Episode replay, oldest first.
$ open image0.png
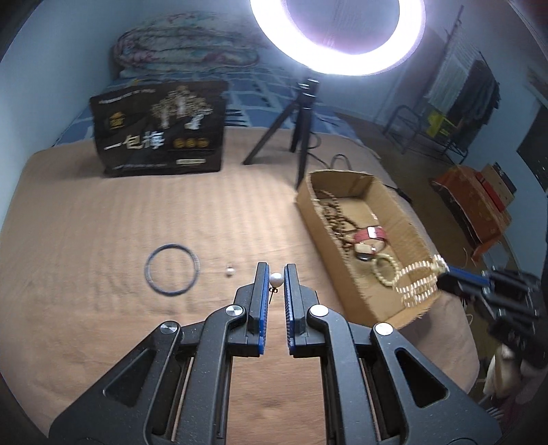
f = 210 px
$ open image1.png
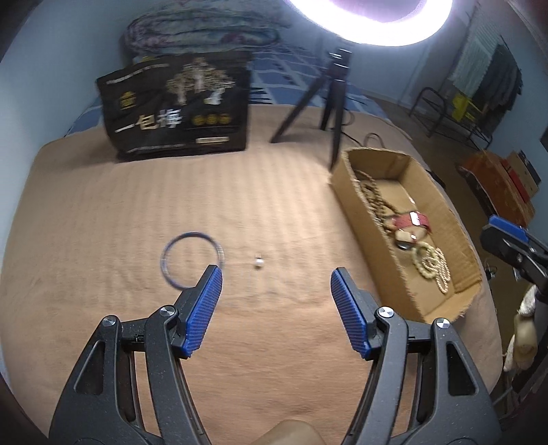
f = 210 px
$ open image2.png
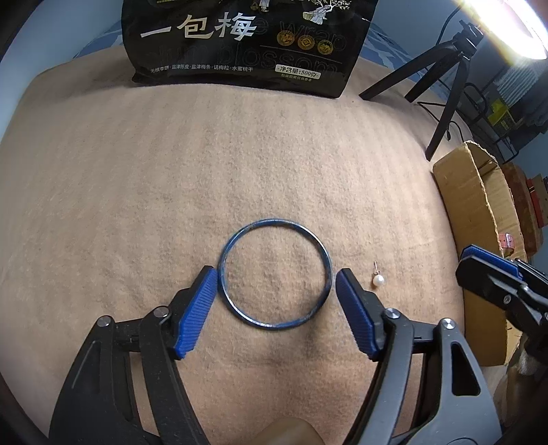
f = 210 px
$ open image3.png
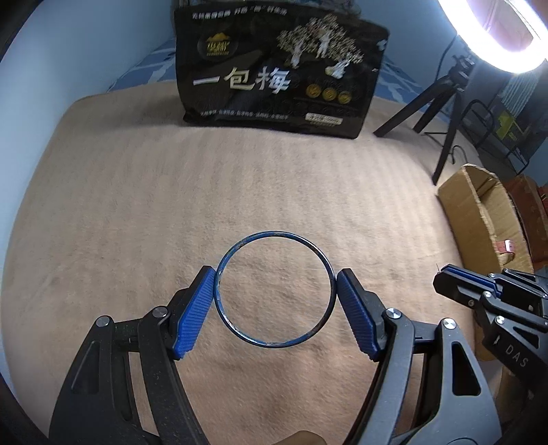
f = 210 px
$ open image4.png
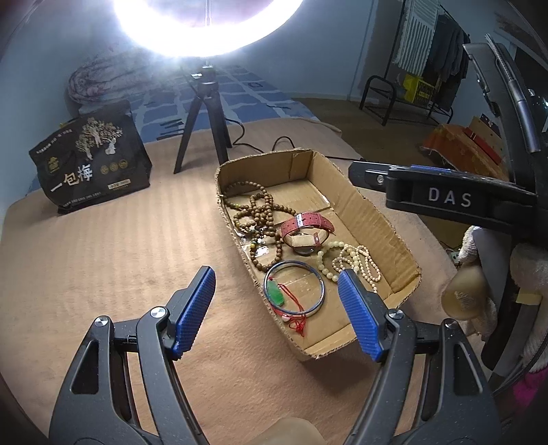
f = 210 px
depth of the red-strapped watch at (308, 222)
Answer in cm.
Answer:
23.4
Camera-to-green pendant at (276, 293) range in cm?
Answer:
22.5
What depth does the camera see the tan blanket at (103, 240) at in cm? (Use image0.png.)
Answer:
22.9
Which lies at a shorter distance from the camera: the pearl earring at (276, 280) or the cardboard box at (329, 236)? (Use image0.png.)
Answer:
pearl earring
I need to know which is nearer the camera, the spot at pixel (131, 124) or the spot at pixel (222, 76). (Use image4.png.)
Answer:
spot at pixel (131, 124)
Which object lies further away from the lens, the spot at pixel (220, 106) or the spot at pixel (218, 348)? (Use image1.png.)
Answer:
spot at pixel (220, 106)
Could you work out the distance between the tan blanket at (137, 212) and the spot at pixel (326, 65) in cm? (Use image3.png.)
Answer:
25.3
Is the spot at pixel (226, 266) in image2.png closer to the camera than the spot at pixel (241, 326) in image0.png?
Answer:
no
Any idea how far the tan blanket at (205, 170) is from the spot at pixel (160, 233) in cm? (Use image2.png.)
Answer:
5.4
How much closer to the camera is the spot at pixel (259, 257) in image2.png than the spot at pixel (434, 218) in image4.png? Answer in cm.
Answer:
73.0
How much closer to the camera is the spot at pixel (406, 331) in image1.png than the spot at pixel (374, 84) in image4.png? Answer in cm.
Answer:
155.9
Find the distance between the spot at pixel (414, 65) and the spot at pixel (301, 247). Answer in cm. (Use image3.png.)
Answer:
187.1
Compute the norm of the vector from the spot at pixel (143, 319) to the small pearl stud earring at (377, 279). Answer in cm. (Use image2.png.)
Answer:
14.7
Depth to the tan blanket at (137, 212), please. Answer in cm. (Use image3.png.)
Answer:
17.1
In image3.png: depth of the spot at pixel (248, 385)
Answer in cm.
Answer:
11.7
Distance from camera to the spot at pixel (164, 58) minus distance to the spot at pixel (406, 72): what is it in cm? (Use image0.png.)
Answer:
-75.8
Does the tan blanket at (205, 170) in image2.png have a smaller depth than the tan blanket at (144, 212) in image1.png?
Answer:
yes
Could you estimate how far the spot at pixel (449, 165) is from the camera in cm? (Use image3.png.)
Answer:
28.8
